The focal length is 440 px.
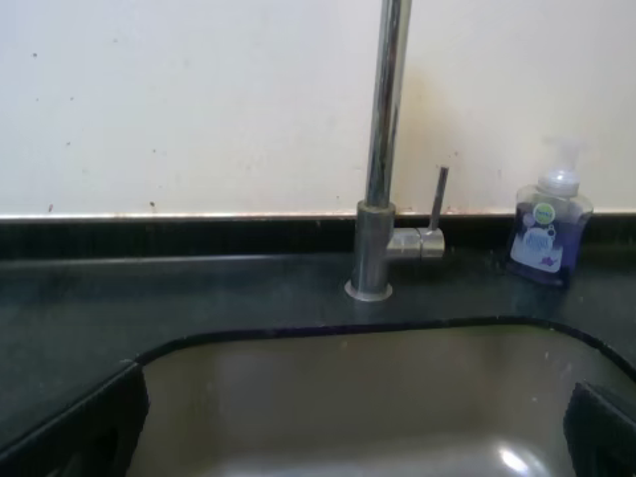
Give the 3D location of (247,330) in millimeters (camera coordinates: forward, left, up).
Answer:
(386, 61, -81)

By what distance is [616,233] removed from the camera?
55.8cm

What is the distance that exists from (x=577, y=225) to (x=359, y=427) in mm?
313

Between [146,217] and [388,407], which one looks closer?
[388,407]

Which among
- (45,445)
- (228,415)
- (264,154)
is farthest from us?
(264,154)

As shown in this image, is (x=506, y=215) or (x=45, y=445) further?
(x=506, y=215)

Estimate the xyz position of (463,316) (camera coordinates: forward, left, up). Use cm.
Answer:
(41.3, -14.2, -7.6)

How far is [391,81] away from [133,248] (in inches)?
12.84

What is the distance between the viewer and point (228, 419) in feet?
1.290

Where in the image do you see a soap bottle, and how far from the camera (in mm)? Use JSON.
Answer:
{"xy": [550, 232], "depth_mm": 456}

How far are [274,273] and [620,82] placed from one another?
473 millimetres

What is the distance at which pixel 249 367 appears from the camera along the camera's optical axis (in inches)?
15.22

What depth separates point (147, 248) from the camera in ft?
1.623

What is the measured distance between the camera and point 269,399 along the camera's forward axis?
1.300 feet

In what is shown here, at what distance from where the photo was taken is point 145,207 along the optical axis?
490mm

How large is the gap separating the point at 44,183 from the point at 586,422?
0.519 metres

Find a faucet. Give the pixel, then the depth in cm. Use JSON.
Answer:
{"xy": [384, 158], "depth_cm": 39.6}

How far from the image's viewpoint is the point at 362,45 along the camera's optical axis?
44.8cm

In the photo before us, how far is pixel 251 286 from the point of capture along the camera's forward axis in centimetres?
45.2
